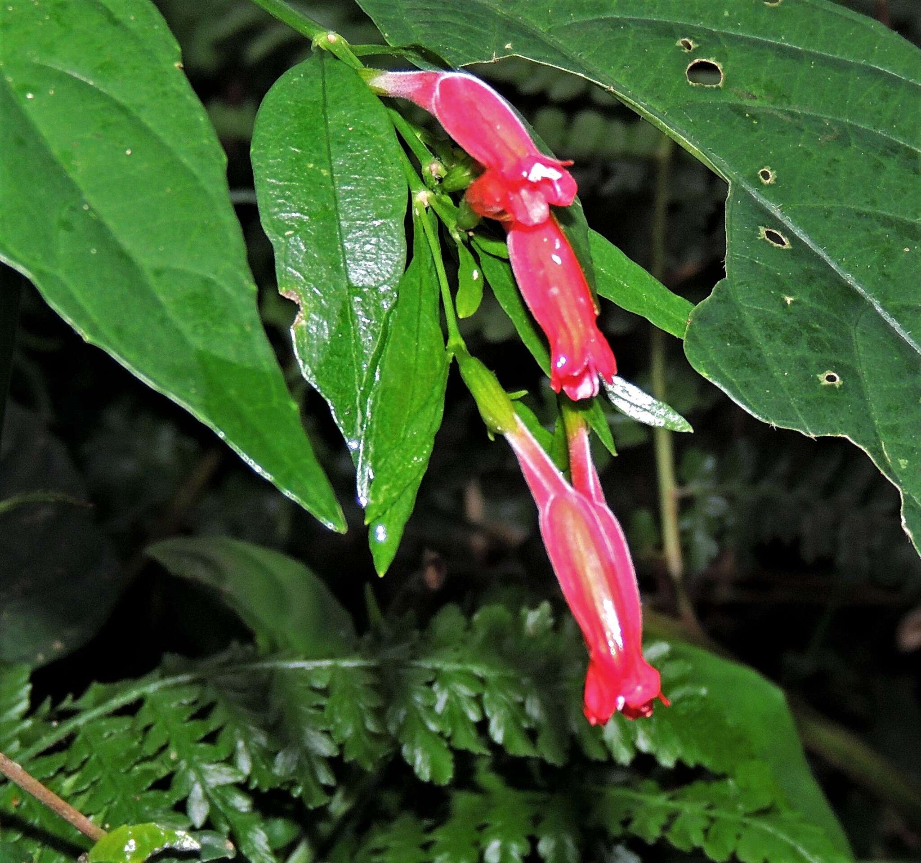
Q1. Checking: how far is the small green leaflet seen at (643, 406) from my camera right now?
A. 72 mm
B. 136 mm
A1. B

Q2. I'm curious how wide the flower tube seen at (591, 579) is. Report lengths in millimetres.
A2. 6 mm.

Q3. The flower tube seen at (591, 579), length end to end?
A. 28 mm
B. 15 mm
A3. A

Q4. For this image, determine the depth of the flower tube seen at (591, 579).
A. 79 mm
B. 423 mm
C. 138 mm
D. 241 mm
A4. C

